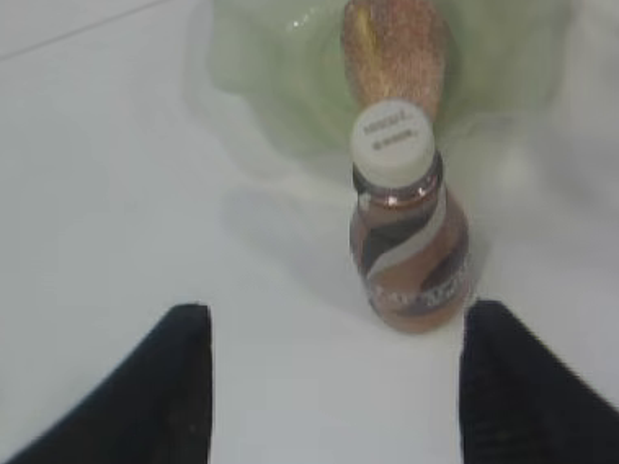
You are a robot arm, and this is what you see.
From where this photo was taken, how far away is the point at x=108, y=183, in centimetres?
Looks like 51.5 cm.
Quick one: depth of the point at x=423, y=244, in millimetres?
About 350 mm.
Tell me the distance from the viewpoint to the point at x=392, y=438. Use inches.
Somewhere near 16.5 in.
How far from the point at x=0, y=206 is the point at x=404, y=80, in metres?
About 0.272 m.
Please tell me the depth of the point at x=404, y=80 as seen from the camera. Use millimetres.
Approximately 446 mm.
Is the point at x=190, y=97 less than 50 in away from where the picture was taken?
yep
